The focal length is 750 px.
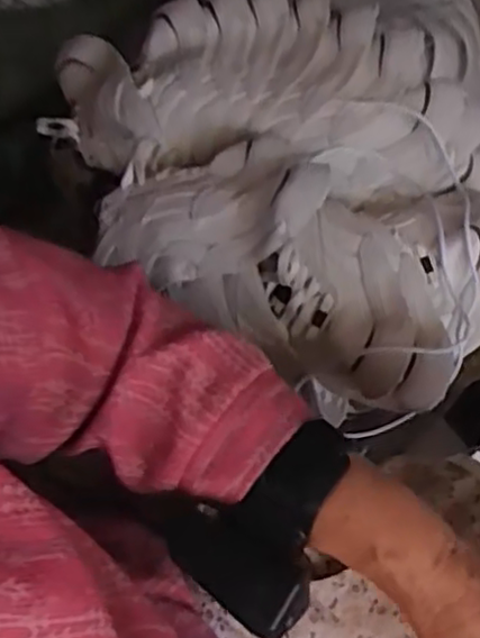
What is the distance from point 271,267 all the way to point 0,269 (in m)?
0.35

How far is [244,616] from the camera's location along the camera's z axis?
12.19 inches

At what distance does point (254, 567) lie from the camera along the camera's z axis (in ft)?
1.04

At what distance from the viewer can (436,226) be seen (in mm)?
707

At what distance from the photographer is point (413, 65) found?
73.9 cm

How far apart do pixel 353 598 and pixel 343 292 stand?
1.063ft

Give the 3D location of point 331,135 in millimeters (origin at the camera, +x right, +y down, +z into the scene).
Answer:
(90, -165, 753)

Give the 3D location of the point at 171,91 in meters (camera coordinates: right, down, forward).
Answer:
(-0.057, -0.196, 0.750)

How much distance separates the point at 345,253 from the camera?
64.6 centimetres

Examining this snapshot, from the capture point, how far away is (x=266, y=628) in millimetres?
300

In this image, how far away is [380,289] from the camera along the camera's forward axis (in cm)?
64.1

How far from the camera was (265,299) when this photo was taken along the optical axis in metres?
0.66

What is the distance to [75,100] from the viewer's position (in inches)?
32.47

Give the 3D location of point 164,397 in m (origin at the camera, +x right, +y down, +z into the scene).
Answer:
(-0.032, 0.036, 0.332)
